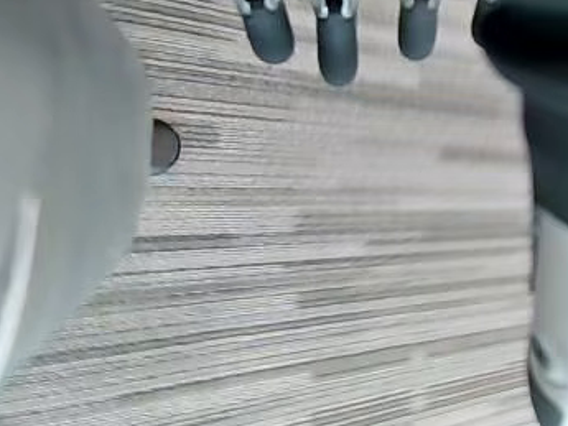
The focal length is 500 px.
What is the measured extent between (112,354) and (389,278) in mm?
338

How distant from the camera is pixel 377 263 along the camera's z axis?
679mm

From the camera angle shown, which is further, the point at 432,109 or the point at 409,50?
the point at 432,109

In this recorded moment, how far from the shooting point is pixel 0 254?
0.136 meters

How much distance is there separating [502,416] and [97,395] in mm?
559

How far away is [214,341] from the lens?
634 millimetres

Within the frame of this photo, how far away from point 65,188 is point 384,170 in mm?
552

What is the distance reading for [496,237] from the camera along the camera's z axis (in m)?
0.725

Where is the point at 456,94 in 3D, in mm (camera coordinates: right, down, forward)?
(254, -175, 691)

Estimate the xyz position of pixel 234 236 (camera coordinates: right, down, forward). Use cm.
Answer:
(-5.5, 2.5, 62.7)

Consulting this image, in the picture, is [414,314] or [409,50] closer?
[409,50]

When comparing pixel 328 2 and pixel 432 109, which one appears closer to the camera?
pixel 328 2

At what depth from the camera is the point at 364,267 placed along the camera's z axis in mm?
677

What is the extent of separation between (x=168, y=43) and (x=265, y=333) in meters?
0.361

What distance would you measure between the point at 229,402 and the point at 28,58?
0.573 metres

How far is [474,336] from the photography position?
2.389 feet

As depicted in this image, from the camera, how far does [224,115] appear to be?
0.606 m

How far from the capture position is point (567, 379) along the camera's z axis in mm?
160

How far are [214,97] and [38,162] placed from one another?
0.473m

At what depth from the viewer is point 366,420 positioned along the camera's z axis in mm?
697

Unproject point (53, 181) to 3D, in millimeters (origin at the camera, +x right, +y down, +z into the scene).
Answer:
(-62, -10, 153)
